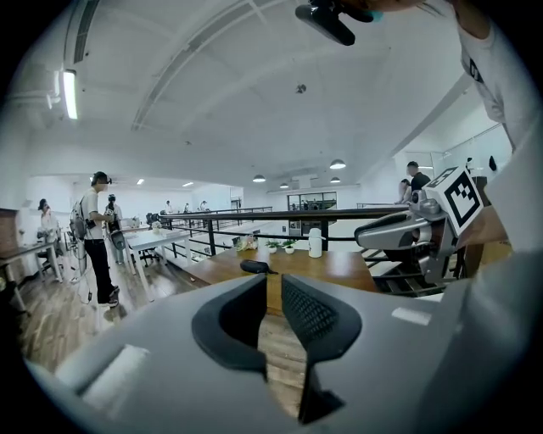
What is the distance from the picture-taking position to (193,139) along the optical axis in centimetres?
328.7

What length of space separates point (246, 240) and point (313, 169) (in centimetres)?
566.6

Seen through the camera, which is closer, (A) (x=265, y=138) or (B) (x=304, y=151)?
(A) (x=265, y=138)

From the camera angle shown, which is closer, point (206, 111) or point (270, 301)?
point (270, 301)

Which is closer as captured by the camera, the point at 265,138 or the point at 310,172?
the point at 265,138

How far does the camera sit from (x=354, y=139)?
3.291 metres

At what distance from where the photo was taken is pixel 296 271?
0.612 meters

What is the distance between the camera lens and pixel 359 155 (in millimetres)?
4121

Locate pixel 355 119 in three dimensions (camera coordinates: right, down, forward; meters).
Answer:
(2.120, -2.461, 2.478)

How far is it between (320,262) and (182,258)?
260.5 centimetres

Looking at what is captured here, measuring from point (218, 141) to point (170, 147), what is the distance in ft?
4.967

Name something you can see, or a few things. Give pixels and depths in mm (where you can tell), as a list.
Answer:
- white bottle (316,242): 748 mm
- dark glasses case (254,266)
- long brown wooden table (339,266): 608 mm

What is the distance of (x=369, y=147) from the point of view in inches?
137.87

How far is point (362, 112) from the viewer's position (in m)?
2.198

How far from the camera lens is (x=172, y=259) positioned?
210.2 centimetres

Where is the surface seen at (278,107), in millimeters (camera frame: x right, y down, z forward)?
(130, -2535, 2481)

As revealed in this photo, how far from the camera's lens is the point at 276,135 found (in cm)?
354.4

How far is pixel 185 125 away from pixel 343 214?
163.31 inches
